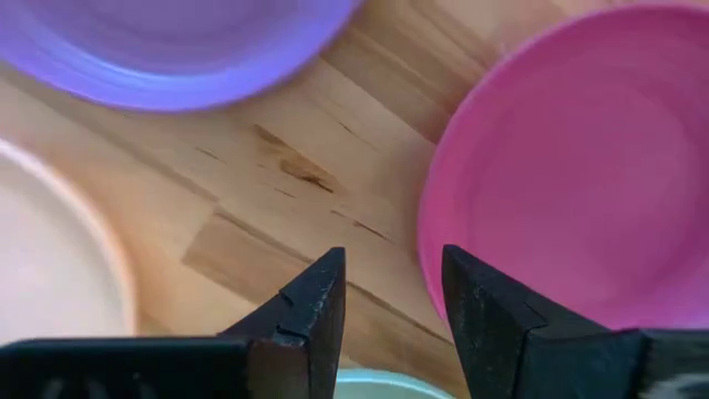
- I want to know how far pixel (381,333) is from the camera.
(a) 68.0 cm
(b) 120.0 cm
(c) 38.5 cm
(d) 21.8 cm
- d
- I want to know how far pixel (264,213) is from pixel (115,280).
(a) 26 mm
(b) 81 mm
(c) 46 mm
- b
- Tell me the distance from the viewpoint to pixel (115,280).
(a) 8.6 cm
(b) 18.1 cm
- b
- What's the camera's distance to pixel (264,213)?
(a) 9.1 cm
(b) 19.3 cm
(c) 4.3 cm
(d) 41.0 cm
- b
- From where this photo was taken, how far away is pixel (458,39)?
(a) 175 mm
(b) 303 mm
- a
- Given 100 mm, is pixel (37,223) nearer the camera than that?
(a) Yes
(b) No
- b
